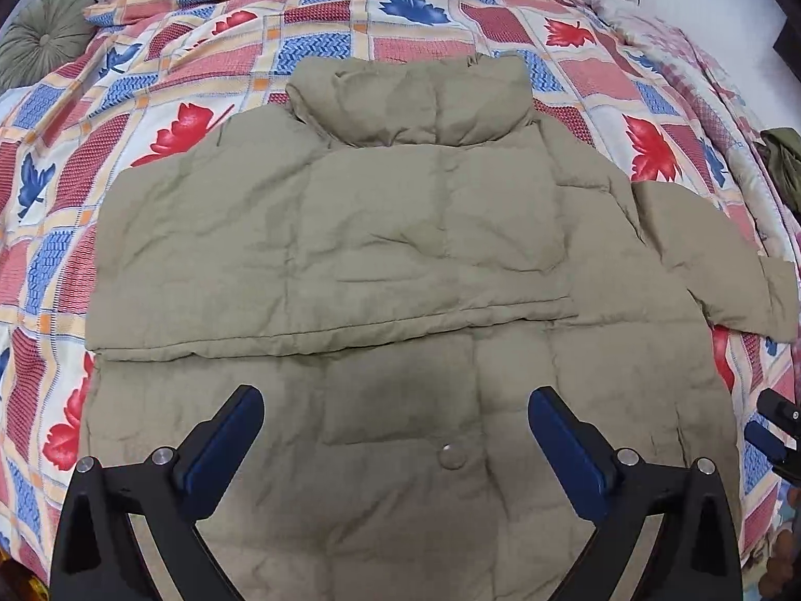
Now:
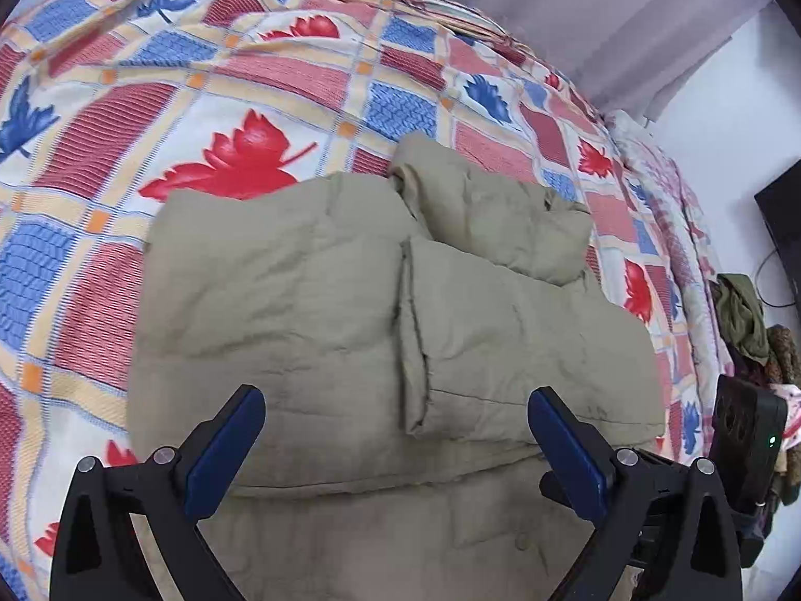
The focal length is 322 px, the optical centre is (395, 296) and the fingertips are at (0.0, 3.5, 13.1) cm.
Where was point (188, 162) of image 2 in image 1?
[140, 157]
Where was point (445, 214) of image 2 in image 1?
[322, 105]
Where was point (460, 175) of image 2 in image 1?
[334, 70]
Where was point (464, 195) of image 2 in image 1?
[332, 82]
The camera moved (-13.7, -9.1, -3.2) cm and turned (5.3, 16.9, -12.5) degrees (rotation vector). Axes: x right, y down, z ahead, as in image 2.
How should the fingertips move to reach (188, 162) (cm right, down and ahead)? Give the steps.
Match in image 1: (140, 157)
Lens distortion: too large to triangulate
Depth by eye ≈ 21.2 cm
Right of the camera ≈ -17.4 cm
Down from the camera ≈ -11.3 cm
From the fingertips = (right, down, depth) - fingertips = (-17.4, -11.3, 21.2) - (0.0, 3.5, 13.1) = (-17.4, -14.8, 8.1) cm
Is that point where the fingertips would close? no
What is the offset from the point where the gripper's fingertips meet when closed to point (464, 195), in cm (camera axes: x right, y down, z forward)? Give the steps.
Match in image 1: (332, 82)
Lens distortion: significant, but it mostly cancels in the depth
With the camera's turn undone = (332, 82) rotated by (-5.3, -16.9, 12.5) degrees = (281, 88)
Parallax in x = 281 - 464 = -183 px
Pixels from centre = 281 - 395 = -114 px
Depth = (focal length * move right - pixels from centre * move ahead) / parallax = (322 * (-13.7) - (-114) * (-3.2)) / (-183) = (-4411.4 - 364.8) / (-183) = -4776.2 / (-183) = 26.1 cm
Right of the camera ≈ 5.9 cm
Down from the camera ≈ -8.6 cm
From the fingertips = (right, down, depth) - fingertips = (5.9, -8.6, 26.1) - (0.0, 3.5, 13.1) = (5.9, -12.1, 13.0) cm
Is that point where the fingertips would close? no
